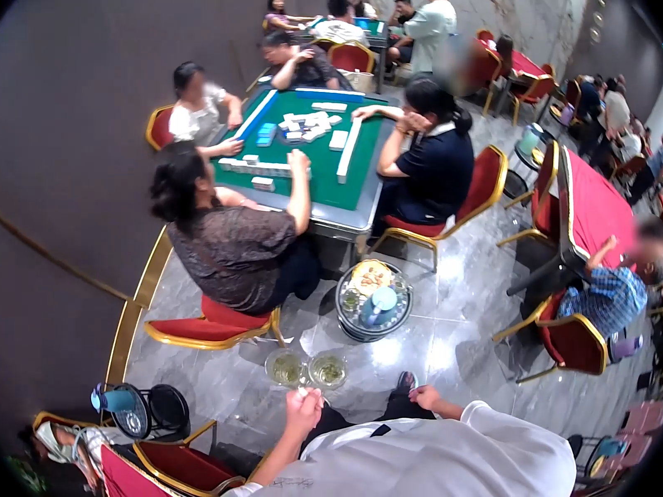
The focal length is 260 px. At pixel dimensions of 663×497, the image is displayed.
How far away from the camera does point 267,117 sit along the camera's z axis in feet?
4.10

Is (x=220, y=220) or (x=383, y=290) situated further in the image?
(x=383, y=290)

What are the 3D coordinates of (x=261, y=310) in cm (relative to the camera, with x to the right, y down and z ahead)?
(-31.1, 28.1, 108.9)

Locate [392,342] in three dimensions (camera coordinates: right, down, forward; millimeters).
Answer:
(380, 587, 1487)

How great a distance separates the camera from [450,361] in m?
1.33

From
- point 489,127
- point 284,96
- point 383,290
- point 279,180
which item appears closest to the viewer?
point 383,290

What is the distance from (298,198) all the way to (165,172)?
0.49 m

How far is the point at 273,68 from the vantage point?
1.60 m

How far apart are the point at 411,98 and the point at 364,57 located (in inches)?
44.07

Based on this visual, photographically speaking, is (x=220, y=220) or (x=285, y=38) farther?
(x=285, y=38)

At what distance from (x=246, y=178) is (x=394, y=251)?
101.1 cm

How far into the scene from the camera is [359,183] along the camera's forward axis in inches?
40.74

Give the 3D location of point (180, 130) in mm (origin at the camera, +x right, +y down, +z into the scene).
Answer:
(-823, -633, 1097)

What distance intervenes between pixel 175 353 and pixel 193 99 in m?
1.59

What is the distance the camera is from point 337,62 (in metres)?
1.55

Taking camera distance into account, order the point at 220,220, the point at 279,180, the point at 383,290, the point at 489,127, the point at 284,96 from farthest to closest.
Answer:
the point at 489,127 > the point at 284,96 > the point at 279,180 > the point at 383,290 > the point at 220,220

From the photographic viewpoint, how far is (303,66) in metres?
1.31

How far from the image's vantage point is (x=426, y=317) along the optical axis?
1467 mm

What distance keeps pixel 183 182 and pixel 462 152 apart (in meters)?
1.00

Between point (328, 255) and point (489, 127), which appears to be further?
point (489, 127)

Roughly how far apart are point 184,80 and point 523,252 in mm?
2450

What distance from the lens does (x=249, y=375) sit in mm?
1320

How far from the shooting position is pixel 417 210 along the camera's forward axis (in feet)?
3.96
